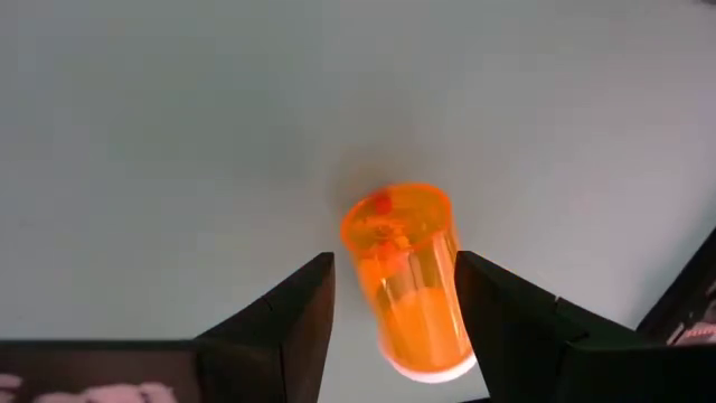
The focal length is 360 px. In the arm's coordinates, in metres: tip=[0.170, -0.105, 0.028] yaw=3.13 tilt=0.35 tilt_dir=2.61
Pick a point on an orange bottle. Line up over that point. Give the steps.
Orange bottle: pixel (405, 274)
Going straight down, the gripper lands at: (364, 218)
Error right in the image ≈ 0.010 m
Error up in the image ≈ -0.015 m
Image right, in the arm's axes = (cos(yaw), sin(yaw)) = (cos(3.13), sin(3.13)) = (-1.000, 0.012)
Image up, in the arm's axes = (-sin(yaw), cos(yaw)) = (-0.012, -1.000)
Move = error right * image right + error up * image up = 0.010 * (-1.000, 0.012) + (-0.015) * (-0.012, -1.000) = (-0.010, 0.015) m
Target = tip + move = (0.170, -0.105) + (-0.010, 0.015) = (0.160, -0.090) m
Distance to move = sqrt((-0.010)^2 + 0.015^2) = 0.018 m
Lined up before the move (within 0.02 m)? 0.018 < 0.02, so yes
